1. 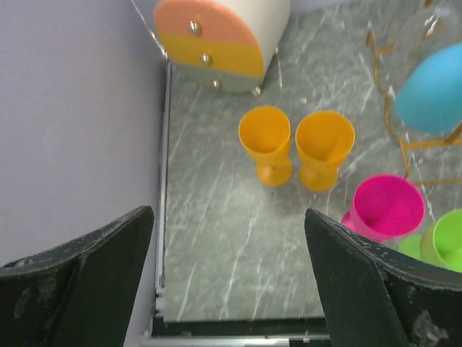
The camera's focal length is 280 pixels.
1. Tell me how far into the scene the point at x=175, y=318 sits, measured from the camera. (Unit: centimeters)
53.0
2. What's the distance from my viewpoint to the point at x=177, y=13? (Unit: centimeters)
49.3
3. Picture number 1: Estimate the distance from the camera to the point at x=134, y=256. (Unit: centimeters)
12.5
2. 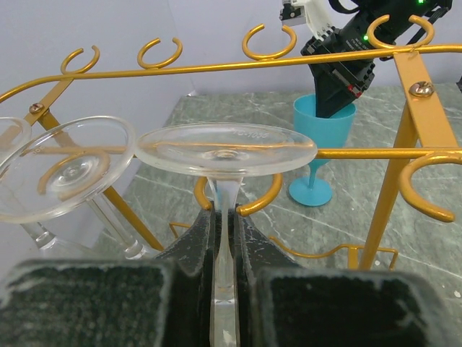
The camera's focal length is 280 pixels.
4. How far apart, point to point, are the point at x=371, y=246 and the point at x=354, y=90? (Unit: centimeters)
22.8
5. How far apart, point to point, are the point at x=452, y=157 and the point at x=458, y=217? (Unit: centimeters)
42.8
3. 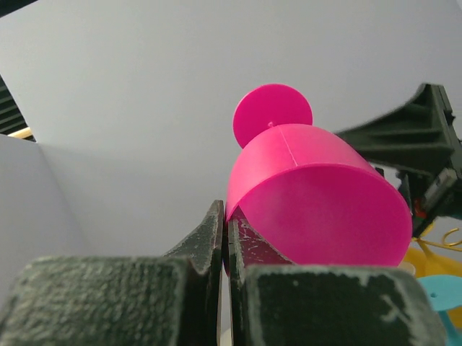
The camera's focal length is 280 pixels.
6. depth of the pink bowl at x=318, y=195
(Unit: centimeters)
17.4
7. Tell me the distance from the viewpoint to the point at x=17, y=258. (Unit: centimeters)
48.6
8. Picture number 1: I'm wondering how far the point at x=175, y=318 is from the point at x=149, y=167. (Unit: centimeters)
31.9
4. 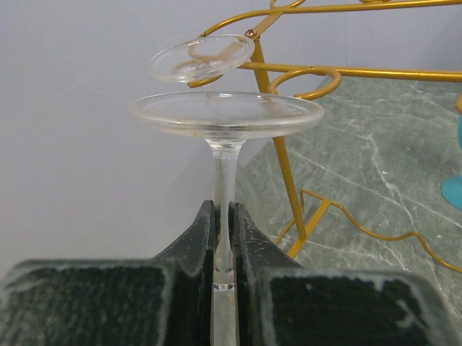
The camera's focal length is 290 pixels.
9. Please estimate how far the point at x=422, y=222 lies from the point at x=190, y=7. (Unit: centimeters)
46.0
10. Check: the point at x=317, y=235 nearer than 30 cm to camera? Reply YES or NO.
NO.
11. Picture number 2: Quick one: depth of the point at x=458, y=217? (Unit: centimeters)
42.6
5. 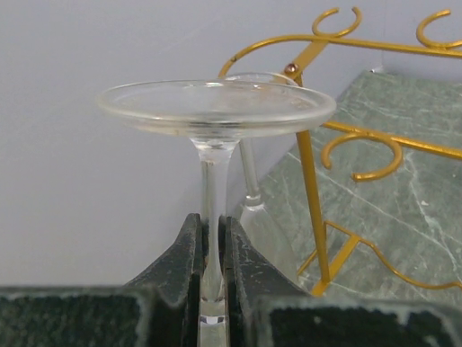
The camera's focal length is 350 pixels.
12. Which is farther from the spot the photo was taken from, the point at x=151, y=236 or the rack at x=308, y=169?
point at x=151, y=236
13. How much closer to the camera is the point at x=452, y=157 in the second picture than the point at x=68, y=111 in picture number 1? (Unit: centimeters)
32.1
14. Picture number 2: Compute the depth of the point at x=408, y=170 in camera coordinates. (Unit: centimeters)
9.8
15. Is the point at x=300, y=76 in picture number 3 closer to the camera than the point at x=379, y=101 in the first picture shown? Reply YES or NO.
NO.
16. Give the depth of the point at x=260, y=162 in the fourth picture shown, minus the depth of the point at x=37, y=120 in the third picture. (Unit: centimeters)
-10.8
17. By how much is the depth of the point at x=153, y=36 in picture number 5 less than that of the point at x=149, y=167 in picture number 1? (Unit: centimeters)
25.9
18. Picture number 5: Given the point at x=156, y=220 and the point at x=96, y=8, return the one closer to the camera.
point at x=96, y=8
